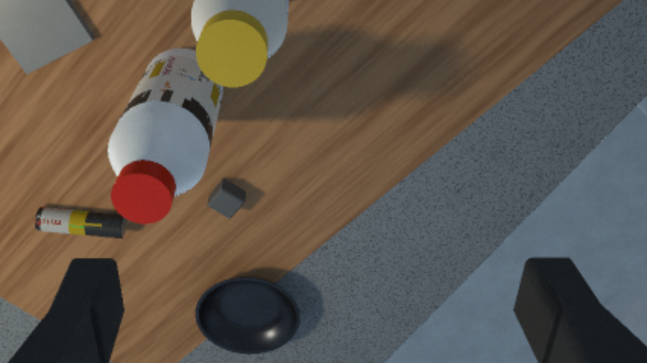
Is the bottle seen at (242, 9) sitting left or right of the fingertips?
Hmm, left.
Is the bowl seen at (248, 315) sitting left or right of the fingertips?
Hmm, left.
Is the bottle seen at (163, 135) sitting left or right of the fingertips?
Hmm, left.
